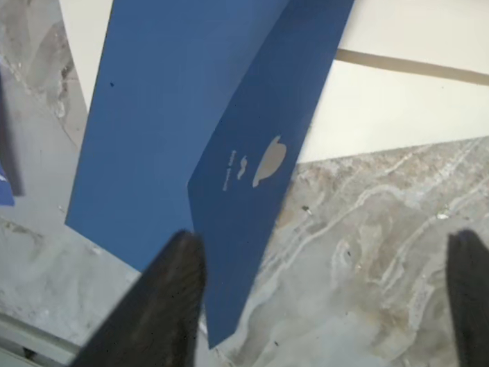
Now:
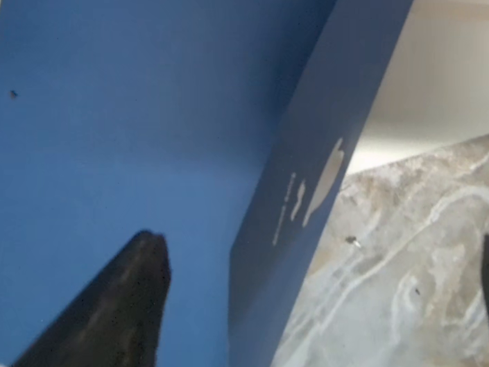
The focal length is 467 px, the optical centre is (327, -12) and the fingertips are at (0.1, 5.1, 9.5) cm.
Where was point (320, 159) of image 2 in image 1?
[260, 146]
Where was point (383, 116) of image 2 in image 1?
[325, 126]
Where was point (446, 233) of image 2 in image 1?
[368, 215]
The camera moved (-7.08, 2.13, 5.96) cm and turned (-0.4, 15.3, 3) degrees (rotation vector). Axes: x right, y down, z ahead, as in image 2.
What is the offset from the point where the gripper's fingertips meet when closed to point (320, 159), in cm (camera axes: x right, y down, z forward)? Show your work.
Match in image 1: (260, 146)
Lens distortion: small
With the camera's turn undone = (260, 146) rotated by (0.4, -15.3, -3) degrees = (134, 161)
Shift in x = 134 − 320 = -186 px
Pixels from centre = 134 − 327 = -193 px
Depth = (focal length × move right − pixels from centre × move ahead) / shift = (467 × (-7.08) − (-193) × 5.96) / (-186) = (-3306.36 − (-1150.28)) / (-186) = -2156.08 / (-186) = 11.6 cm
Right of the camera ≈ -0.2 cm
Down from the camera ≈ 4.0 cm
Offset = (right, down, depth) − fingertips = (-0.2, 4.0, 11.6) − (0.1, 5.1, 9.5) = (-0.3, -1.1, 2.1) cm
Would closing now pinch that exact spot? no
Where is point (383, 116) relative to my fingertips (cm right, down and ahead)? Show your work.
Match in image 1: (325, 126)
Lens distortion: small
With the camera's turn undone = (325, 126) rotated by (0.4, -15.3, -3) degrees = (205, 131)
Shift in x = 205 − 383 = -178 px
Pixels from centre = 205 − 327 = -122 px
Depth = (focal length × move right − pixels from centre × move ahead) / shift = (467 × (-7.08) − (-122) × 5.96) / (-178) = (-3306.36 − (-727.12)) / (-178) = -2579.24 / (-178) = 14.5 cm
Right of the camera ≈ 1.7 cm
Down from the camera ≈ 3.7 cm
Offset = (right, down, depth) − fingertips = (1.7, 3.7, 14.5) − (0.1, 5.1, 9.5) = (1.6, -1.4, 5.0) cm
Would closing now pinch that exact spot? no
